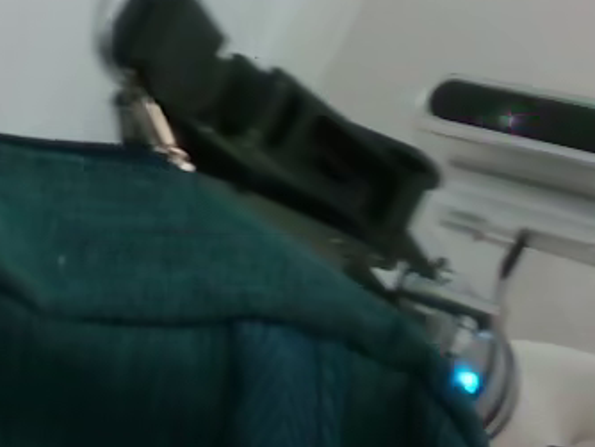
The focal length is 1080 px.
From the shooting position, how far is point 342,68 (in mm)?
1478

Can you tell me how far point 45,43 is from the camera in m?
0.760

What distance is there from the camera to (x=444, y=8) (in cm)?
144.6

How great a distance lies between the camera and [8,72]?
73.2 centimetres

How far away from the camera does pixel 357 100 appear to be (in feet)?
4.839
